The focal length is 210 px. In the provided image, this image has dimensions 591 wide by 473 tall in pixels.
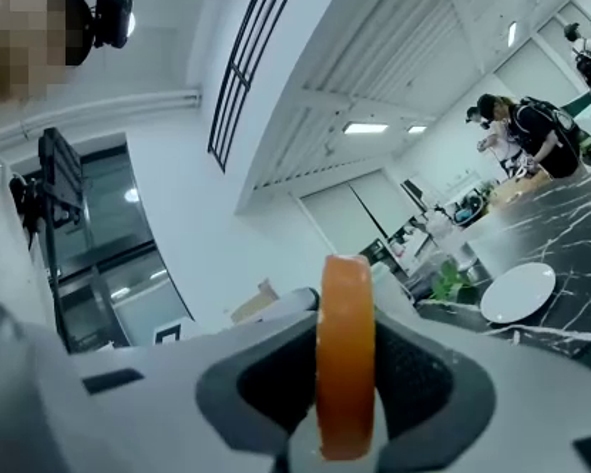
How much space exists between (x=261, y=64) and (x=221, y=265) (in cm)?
249.4

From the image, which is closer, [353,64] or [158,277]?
[353,64]

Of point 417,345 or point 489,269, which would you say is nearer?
point 417,345

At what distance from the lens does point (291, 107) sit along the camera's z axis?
192.8 centimetres

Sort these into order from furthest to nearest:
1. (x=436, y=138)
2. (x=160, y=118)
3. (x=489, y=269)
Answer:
(x=436, y=138) → (x=160, y=118) → (x=489, y=269)

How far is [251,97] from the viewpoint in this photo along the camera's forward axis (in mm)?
2029

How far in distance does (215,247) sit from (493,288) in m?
3.165

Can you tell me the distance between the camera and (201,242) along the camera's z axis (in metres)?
3.043

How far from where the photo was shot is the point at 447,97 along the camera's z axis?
381.5cm

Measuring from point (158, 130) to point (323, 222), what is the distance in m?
3.524

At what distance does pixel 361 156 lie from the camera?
189.16 inches

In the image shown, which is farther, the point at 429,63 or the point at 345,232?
the point at 345,232

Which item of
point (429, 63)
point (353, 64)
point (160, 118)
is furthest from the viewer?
point (160, 118)

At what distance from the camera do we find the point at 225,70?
94.95 inches

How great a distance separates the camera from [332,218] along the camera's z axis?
432.1 cm

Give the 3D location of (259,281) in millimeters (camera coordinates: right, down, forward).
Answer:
(-512, 639, 3125)

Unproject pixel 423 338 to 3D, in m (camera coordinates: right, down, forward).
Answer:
(0.045, 0.039, 0.067)

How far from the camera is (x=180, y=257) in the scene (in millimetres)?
2879

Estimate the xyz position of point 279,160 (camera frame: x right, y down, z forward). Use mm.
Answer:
(-268, -1160, 3208)

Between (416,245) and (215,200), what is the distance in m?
4.168

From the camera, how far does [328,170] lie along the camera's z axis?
455.9 cm

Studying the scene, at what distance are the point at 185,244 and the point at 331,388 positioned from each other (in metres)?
3.266

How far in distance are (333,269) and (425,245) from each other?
5126mm
